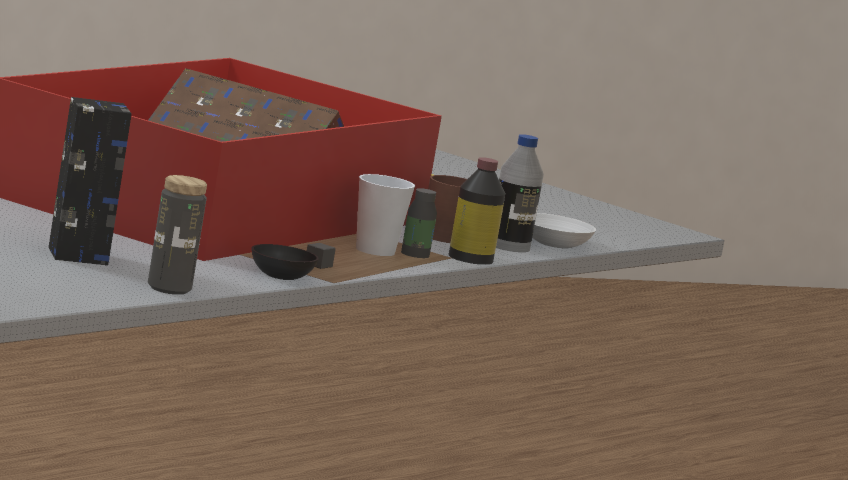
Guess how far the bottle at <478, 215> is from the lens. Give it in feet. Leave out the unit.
16.0
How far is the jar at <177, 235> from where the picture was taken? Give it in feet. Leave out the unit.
14.3
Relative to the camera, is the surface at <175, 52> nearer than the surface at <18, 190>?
no
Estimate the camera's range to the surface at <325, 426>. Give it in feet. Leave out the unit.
21.4
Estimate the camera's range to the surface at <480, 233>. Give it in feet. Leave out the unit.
16.0
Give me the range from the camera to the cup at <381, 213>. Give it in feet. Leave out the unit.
15.8
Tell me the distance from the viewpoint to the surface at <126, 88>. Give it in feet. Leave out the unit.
16.5
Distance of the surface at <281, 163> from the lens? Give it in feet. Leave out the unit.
15.5
